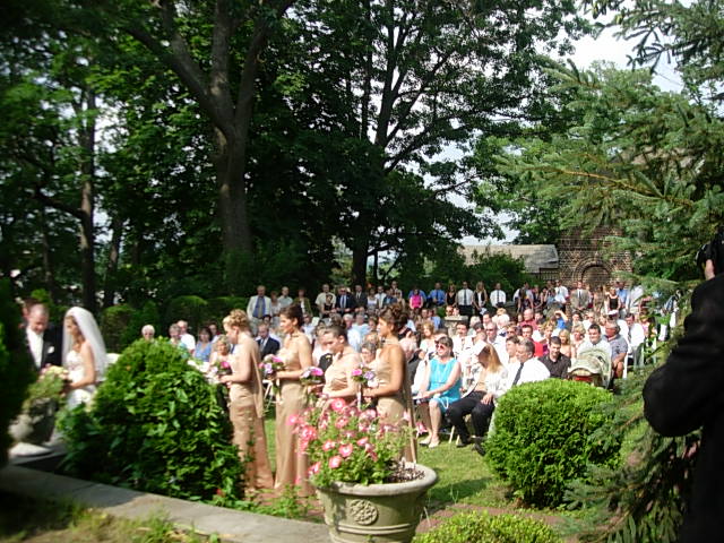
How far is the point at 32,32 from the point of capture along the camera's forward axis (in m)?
4.93

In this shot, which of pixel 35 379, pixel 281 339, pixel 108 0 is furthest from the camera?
pixel 281 339

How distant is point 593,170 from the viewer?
13.9 ft

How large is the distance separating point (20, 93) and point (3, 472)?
8.96 ft

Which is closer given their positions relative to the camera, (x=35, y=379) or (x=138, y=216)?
(x=35, y=379)

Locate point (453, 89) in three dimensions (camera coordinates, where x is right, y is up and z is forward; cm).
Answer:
(386, 770, 3089)

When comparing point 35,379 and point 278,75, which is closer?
point 35,379

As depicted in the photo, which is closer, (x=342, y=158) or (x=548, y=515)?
(x=548, y=515)

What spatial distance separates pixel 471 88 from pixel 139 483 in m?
27.3

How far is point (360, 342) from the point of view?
55.1 ft

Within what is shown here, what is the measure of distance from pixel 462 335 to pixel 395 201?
1353 centimetres

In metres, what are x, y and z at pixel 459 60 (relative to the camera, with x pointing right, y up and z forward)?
(4.17, 8.99, 31.05)

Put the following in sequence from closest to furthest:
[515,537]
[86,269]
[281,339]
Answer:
[515,537], [281,339], [86,269]

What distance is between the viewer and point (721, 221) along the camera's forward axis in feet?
12.7

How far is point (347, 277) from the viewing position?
3656 centimetres

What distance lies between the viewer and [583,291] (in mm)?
23844

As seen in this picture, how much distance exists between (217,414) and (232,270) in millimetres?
15799

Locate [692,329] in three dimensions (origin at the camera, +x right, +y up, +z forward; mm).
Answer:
(974, -172, 2145)

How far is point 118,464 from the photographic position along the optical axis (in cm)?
595

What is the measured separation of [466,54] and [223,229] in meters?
13.0

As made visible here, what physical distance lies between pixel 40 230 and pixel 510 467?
18.2ft

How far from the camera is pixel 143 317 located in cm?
2022

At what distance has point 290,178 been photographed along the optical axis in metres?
28.7
